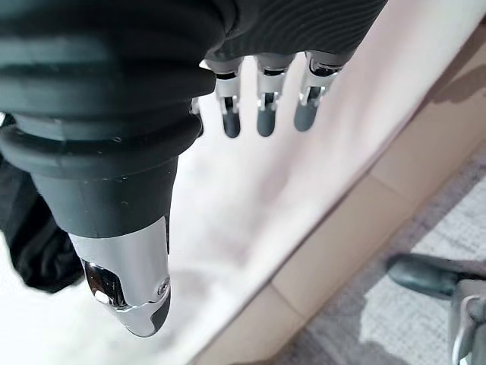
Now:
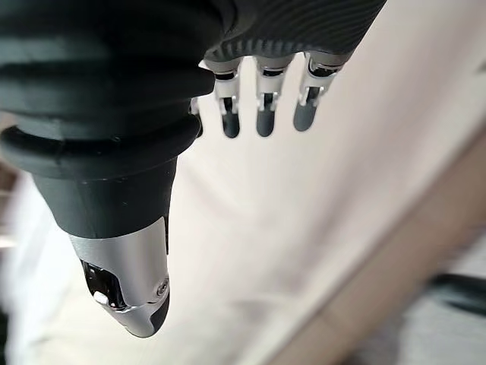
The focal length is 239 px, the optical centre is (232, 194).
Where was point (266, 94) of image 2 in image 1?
on the gripper
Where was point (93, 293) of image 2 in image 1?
on the gripper
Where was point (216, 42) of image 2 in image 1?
on the gripper
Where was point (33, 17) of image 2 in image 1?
on the gripper
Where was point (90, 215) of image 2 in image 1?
on the gripper
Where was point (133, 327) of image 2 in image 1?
on the gripper
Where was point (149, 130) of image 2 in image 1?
on the gripper
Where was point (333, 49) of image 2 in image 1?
on the gripper
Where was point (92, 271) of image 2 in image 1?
on the gripper
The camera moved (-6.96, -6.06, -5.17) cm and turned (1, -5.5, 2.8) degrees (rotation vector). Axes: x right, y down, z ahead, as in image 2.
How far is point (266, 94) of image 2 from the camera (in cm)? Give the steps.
Same point in image 1: it moves with the camera, so can't triangulate
Estimated depth ≈ 15.6 cm
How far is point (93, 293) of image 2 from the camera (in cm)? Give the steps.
Same point in image 1: it moves with the camera, so can't triangulate
Estimated depth ≈ 7.9 cm
